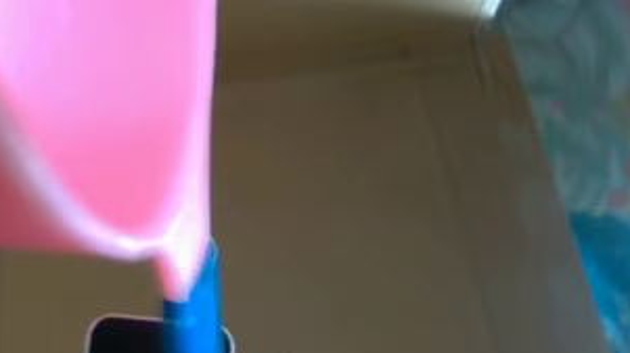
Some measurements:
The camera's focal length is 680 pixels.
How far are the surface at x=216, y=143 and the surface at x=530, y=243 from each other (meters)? approx 0.438 meters
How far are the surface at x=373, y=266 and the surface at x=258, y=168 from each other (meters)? approx 0.207 meters
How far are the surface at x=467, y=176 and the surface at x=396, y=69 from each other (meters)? approx 0.183 meters
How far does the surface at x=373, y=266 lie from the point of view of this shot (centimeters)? The depth is 91.4 centimeters.
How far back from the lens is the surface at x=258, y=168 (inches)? Approximately 37.7 inches.
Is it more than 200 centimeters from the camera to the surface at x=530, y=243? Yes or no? no
